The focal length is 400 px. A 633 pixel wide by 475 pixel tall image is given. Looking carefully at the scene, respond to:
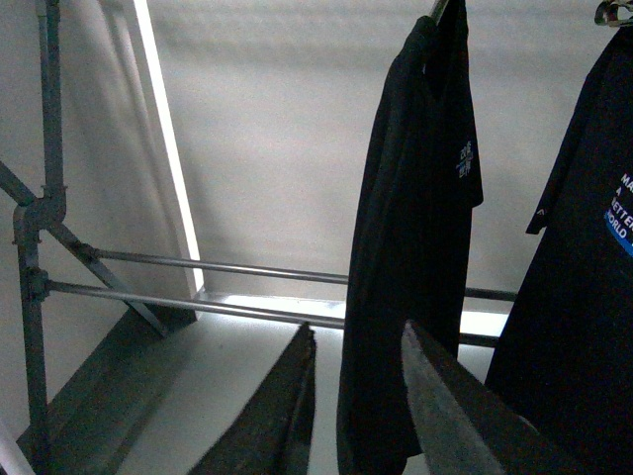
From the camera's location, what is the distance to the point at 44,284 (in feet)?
3.379

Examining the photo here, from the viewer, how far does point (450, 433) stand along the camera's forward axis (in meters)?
0.073

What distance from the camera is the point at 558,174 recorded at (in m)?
0.632

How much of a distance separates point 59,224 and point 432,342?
1.234 m

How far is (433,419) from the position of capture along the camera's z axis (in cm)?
8.0

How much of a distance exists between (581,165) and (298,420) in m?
0.653

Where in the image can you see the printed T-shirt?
(585, 298)

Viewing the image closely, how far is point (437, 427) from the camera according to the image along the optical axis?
0.078m

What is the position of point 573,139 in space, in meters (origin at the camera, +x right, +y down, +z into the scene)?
(0.400, -0.162, 0.610)

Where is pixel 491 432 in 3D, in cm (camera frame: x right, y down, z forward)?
(2.8, 3.1, 6.4)

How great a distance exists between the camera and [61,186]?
1.061 meters

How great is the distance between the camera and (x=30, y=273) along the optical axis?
3.319ft

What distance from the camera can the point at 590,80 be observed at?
575 mm
